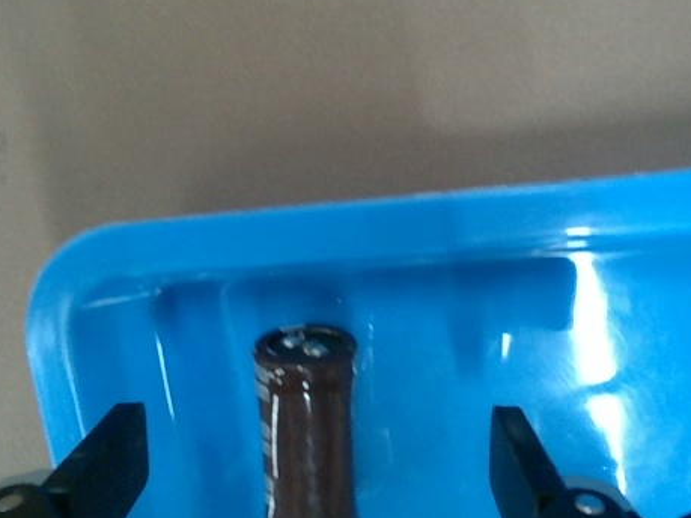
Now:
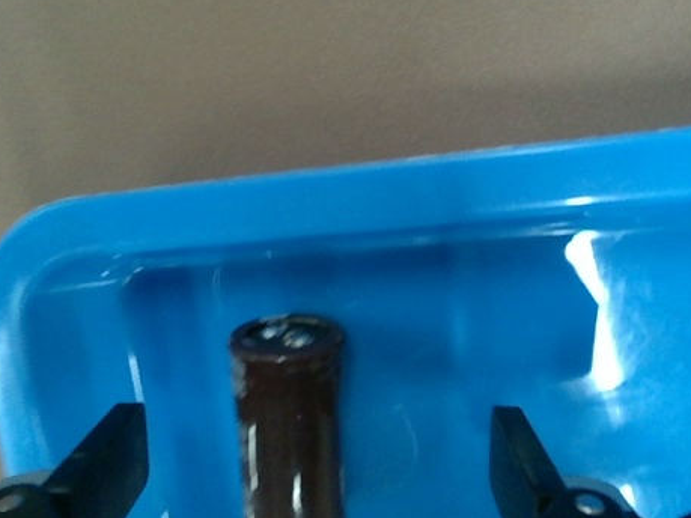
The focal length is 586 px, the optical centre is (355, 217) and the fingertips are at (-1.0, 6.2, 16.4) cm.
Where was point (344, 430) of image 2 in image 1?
[356, 430]
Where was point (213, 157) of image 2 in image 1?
[237, 186]
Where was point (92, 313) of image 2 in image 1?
[130, 323]
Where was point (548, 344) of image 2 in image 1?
[547, 351]
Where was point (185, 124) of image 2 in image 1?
[211, 153]
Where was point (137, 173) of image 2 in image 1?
[167, 197]
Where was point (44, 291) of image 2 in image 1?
[87, 305]
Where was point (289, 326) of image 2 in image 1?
[306, 335]
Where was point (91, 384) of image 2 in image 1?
[128, 387]
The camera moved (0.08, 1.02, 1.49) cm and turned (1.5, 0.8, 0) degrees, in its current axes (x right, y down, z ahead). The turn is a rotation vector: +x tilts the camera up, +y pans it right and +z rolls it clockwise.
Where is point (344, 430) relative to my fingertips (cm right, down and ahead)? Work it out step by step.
Match in image 1: (356, 430)
Lens distortion: small, but the point shifts too little to triangulate reliably
Depth by eye ≈ 16.7 cm
Right of the camera = (x − centre x) × depth ÷ focal length = (344 − 355) × 16.7 ÷ 586 = -0.3 cm
Down from the camera = (y − centre y) × depth ÷ focal length = (430 − 217) × 16.7 ÷ 586 = 6.1 cm
Offset = (right, down, depth) − fingertips = (-0.3, 6.1, 16.7) − (-1.0, 6.2, 16.4) = (0.7, -0.1, 0.3) cm
Would closing now pinch that exact spot? yes
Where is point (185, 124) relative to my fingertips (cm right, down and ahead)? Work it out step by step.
Match in image 1: (211, 153)
Lens distortion: small
Without the rotation = (211, 153) rotated by (-1.5, -0.8, 0) degrees = (203, 168)
Disparity in y = 168 − 124 = 44 px
Pixels from centre = 168 − 217 = -49 px
Depth = (focal length × move down − pixels from centre × move ahead) ÷ disparity = (586 × 1.02 − (-49) × 1.49) ÷ 44 = (597.72 − (-73.01)) ÷ 44 = 670.73 ÷ 44 = 15.2 cm
Right of the camera = (x − centre x) × depth ÷ focal length = (185 − 355) × 15.2 ÷ 586 = -4.4 cm
Down from the camera = (y − centre y) × depth ÷ focal length = (124 − 217) × 15.2 ÷ 586 = -2.4 cm
Offset = (right, down, depth) − fingertips = (-4.4, -2.4, 15.2) − (-1.0, 6.2, 16.4) = (-3.4, -8.6, -1.2) cm
Would closing now pinch that exact spot? no
